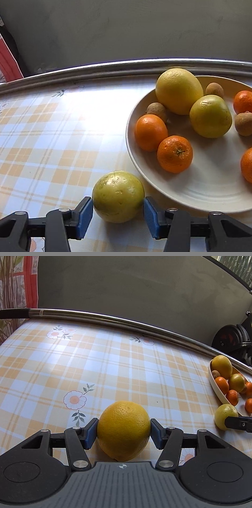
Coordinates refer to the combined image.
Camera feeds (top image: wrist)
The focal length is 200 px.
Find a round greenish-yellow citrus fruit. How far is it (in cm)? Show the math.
Pixel: (117, 196)
Edges: (112, 171), (125, 222)
Span in the image = √((125 - 112)² + (222 - 171)²) = 53 px
True span ≈ 4.4 cm
Depth = focal length · true span / span in the image = 200 · 4.4 / 53 = 16.6 cm
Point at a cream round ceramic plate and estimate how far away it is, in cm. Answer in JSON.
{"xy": [211, 194], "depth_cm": 17.0}
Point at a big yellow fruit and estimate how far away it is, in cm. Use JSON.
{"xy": [178, 90], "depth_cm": 20.8}
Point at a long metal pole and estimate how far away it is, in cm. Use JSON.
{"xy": [144, 68], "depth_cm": 31.3}
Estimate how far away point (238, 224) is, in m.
0.072
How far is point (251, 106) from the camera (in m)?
0.188
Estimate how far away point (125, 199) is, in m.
0.156
